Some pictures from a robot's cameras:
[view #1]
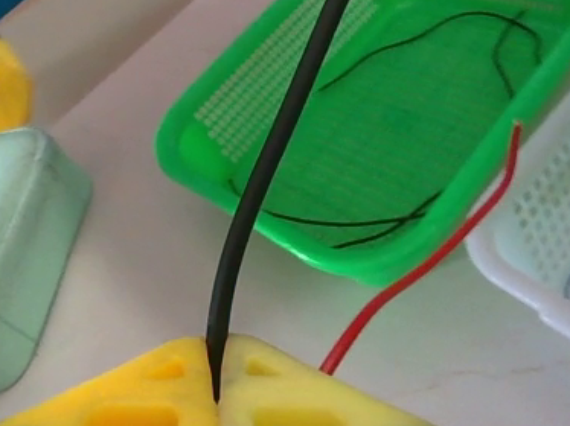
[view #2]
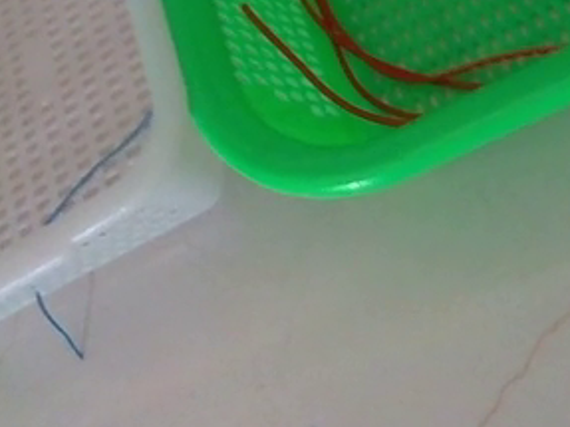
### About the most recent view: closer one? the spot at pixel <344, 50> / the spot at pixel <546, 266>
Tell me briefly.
Should be the spot at pixel <546, 266>.

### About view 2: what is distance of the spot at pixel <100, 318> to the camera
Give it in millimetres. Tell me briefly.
Close to 398 millimeters.

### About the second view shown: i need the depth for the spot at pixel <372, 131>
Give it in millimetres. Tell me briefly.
Estimated at 346 millimeters.

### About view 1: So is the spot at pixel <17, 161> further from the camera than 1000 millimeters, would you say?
No

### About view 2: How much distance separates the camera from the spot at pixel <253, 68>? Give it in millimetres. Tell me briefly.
Approximately 302 millimeters.

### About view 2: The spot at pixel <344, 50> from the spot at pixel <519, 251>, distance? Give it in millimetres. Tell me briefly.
Just about 124 millimeters.

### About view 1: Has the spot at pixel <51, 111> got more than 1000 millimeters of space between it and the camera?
No

